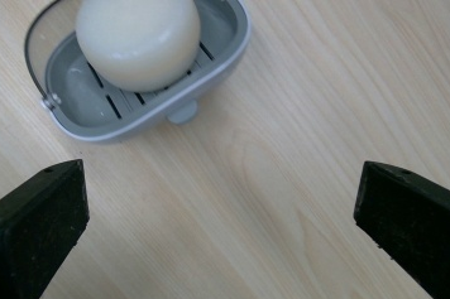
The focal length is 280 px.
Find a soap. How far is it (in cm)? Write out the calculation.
Pixel: (137, 34)
Edge pixels: (80, 46), (197, 46)
Size in pixels = 197 − 80 = 117 px
True size ≈ 6.3 cm
Depth = focal length × true size ÷ size in pixels = 280 × 6.3 ÷ 117 = 15.1 cm
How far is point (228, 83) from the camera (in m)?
0.21
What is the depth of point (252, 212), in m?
0.22
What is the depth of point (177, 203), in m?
0.21
